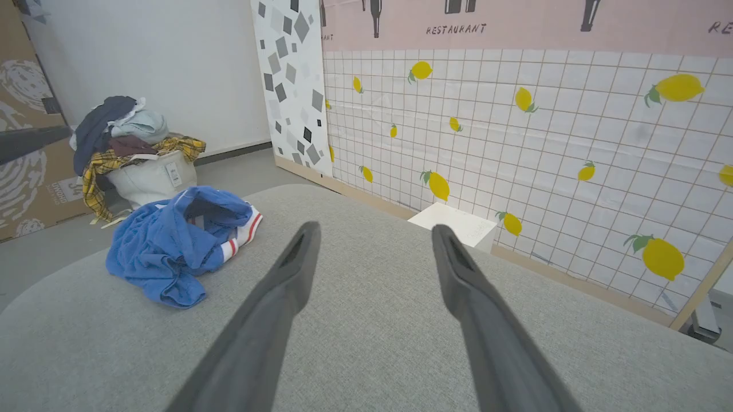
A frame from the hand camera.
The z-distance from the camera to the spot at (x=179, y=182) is 1.37 metres.
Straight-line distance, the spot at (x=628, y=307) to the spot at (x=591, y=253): 0.16 metres.
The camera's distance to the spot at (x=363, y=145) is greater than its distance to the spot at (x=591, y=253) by 0.44 metres.
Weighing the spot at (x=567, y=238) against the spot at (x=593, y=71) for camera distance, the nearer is the spot at (x=593, y=71).
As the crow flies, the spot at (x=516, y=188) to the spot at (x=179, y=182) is 1.45 metres.
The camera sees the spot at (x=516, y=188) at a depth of 0.81 metres.
